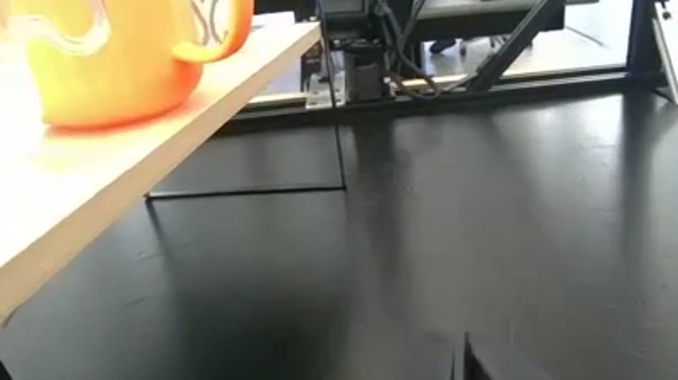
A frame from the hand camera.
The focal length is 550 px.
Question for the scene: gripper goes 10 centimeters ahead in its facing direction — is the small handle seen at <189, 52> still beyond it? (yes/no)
yes
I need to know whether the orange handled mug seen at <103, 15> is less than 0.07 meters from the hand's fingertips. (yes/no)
no
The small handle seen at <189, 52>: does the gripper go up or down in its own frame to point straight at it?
up
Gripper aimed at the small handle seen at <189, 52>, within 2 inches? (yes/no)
no
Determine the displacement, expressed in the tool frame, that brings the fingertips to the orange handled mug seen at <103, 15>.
11.4 centimeters to the left, then 7.2 centimeters up, then 10.3 centimeters forward
